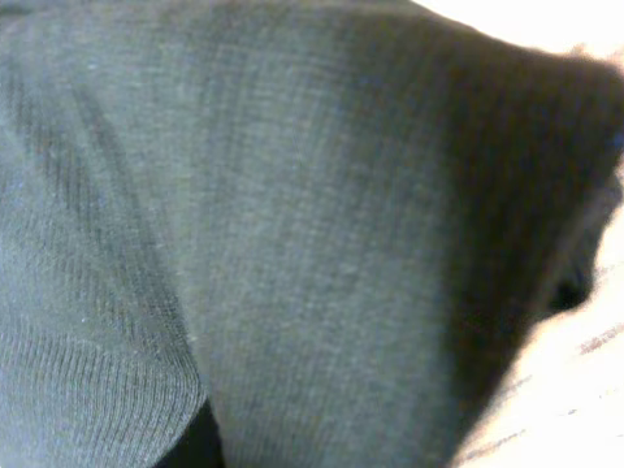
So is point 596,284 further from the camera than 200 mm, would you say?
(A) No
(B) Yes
(A)
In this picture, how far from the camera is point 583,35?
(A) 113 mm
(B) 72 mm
(B)
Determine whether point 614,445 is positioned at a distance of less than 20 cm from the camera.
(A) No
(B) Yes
(B)
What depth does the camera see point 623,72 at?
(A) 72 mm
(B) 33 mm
(A)
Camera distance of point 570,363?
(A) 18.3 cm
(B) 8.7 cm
(B)
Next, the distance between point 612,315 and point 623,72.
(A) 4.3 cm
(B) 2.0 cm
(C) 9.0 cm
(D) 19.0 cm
(A)
